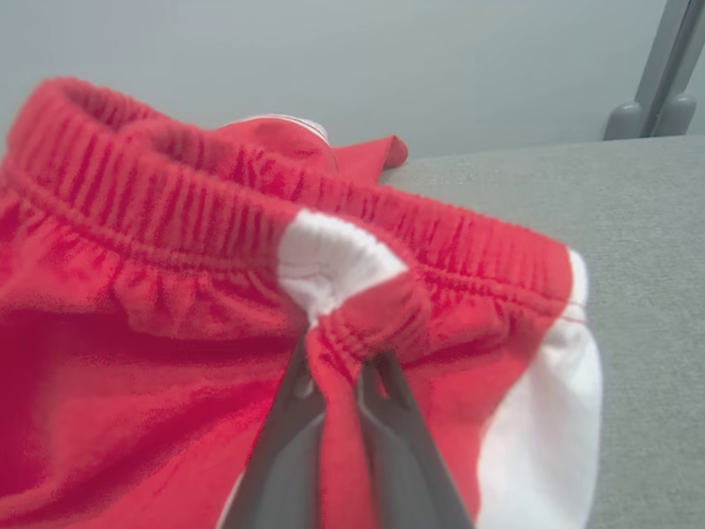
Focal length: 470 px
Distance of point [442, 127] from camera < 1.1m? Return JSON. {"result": true}
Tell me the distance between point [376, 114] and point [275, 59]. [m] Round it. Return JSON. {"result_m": 0.14}
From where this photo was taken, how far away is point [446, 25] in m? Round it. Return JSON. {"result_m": 0.54}
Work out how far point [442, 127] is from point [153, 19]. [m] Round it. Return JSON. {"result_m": 0.37}
